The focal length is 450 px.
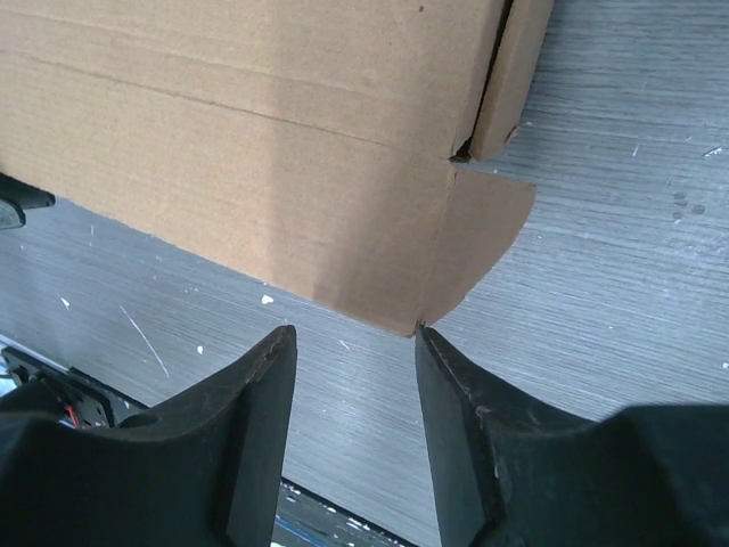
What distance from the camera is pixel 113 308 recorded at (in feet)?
1.376

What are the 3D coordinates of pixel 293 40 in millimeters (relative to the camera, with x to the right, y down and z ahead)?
(-19, -71, 133)

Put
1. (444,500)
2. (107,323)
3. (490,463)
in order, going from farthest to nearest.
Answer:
(107,323), (444,500), (490,463)

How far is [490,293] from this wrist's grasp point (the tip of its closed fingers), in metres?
0.113

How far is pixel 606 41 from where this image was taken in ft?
0.555

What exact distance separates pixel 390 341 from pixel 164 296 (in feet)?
0.673

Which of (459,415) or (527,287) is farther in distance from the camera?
(527,287)

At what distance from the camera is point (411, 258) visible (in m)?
0.137

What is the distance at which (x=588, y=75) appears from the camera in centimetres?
17.6

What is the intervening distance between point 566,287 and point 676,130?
80mm

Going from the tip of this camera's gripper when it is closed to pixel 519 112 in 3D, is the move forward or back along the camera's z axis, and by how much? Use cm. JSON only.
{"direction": "forward", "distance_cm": 3.3}

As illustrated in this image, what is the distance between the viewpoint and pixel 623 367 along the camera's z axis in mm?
220

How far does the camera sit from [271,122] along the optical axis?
0.472ft

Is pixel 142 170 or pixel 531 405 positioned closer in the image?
pixel 531 405

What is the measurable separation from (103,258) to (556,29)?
38.1 cm

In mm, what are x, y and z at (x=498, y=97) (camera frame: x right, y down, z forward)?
(42, -54, 133)

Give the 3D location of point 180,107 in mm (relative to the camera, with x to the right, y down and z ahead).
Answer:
(-64, -62, 160)

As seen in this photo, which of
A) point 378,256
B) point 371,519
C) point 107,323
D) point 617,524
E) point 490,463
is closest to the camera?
point 617,524

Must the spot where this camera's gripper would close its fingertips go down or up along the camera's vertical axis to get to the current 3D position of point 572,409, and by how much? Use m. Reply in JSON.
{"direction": "down", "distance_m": 0.054}

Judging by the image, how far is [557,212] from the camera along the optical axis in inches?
8.02

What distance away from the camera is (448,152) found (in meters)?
0.124

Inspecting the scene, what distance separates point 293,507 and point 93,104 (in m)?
0.377

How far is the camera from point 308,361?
325mm

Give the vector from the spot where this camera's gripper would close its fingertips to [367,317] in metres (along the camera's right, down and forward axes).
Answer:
(0.005, -0.005, -0.001)

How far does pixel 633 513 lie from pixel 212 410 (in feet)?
0.210

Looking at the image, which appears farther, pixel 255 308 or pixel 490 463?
pixel 255 308

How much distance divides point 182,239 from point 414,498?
267 millimetres
